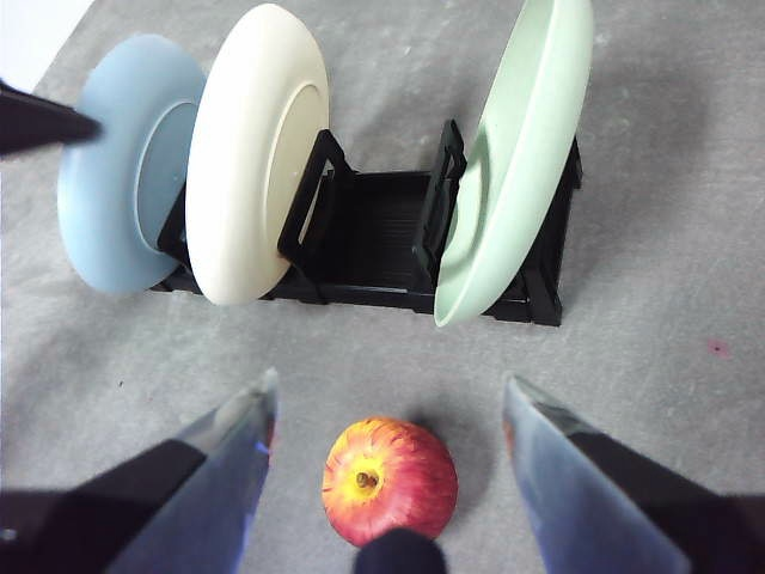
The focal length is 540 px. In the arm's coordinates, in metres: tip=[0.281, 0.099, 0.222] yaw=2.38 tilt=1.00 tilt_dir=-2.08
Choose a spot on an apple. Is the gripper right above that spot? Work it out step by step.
Apple: pixel (389, 471)
Where the gripper would land: (523, 529)
Error right in the image ≈ -0.056 m
Error up in the image ≈ 0.020 m
Image right, in the arm's axes = (cos(yaw), sin(yaw)) = (cos(2.38), sin(2.38)) = (-0.724, 0.690)
Image up, in the arm's axes = (-sin(yaw), cos(yaw)) = (-0.690, -0.724)
Move = error right · image right + error up · image up = -0.056 · (-0.724, 0.690) + 0.020 · (-0.690, -0.724) = (0.027, -0.053) m
New position = tip + move = (0.281, 0.099) + (0.027, -0.053) = (0.308, 0.046) m
Length of the move = √(0.027² + (-0.053)²) = 0.059 m
Lined up (within 0.02 m)? 0.059 ≥ 0.02, so no
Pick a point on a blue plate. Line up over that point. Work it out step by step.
Blue plate: pixel (121, 179)
Where the gripper would land: (523, 529)
Error right in the image ≈ -0.215 m
Error up in the image ≈ 0.201 m
Image right, in the arm's axes = (cos(yaw), sin(yaw)) = (cos(2.38), sin(2.38)) = (-0.724, 0.690)
Image up, in the arm's axes = (-sin(yaw), cos(yaw)) = (-0.690, -0.724)
Move = error right · image right + error up · image up = -0.215 · (-0.724, 0.690) + 0.201 · (-0.690, -0.724) = (0.017, -0.294) m
New position = tip + move = (0.281, 0.099) + (0.017, -0.294) = (0.298, -0.195) m
Length of the move = √(0.017² + (-0.294)²) = 0.294 m
Already lined up (within 0.02 m)? 0.294 ≥ 0.02, so no
